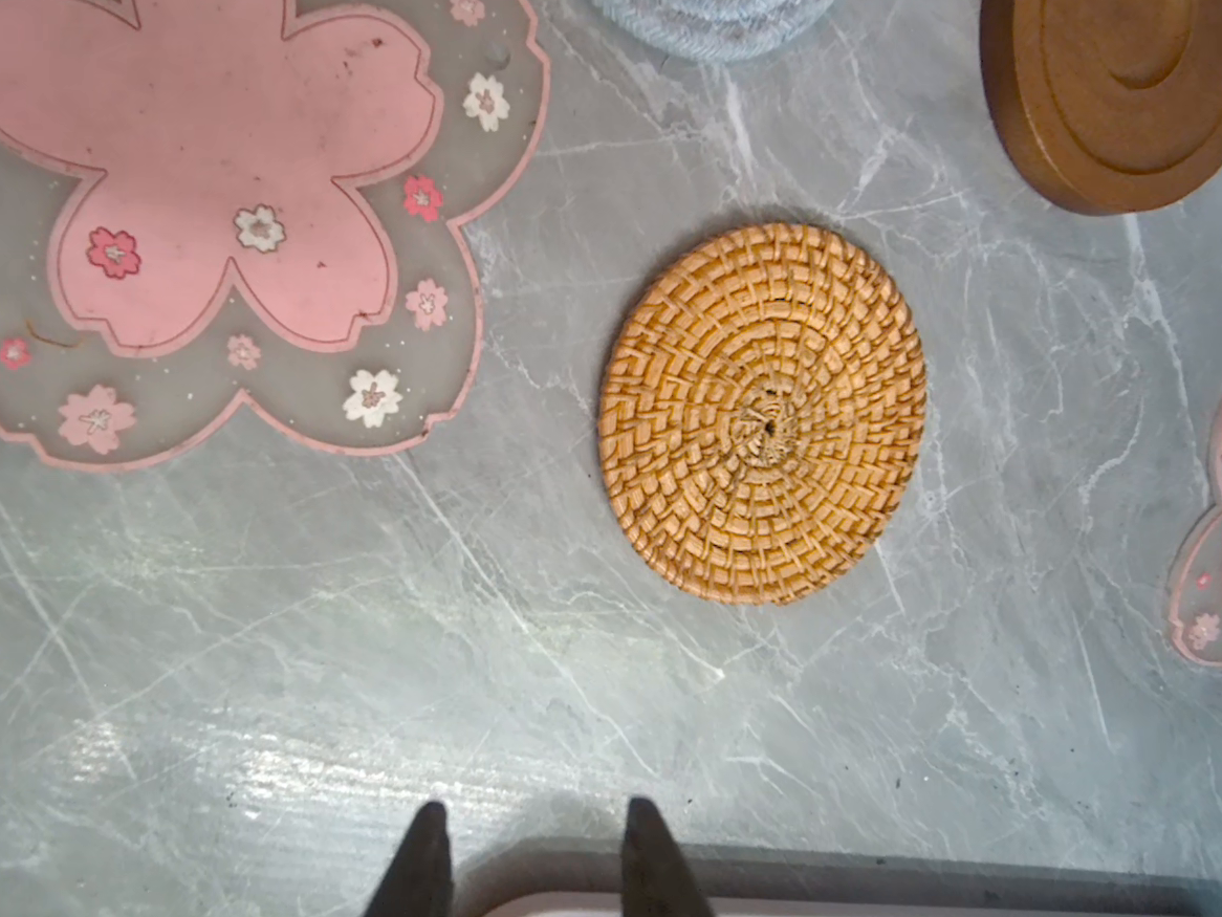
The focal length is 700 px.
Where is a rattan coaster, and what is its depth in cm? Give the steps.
Location: (762, 414)
Endpoints: (763, 225), (763, 602)
Size in the image = 602 - 225 = 377 px
Real size: about 10.5 cm
Distance = focal length * real size / size in the image = 700 * 10.5 / 377 = 19.5 cm
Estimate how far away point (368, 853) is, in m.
0.203
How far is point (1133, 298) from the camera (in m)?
0.245
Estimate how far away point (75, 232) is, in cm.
15.7
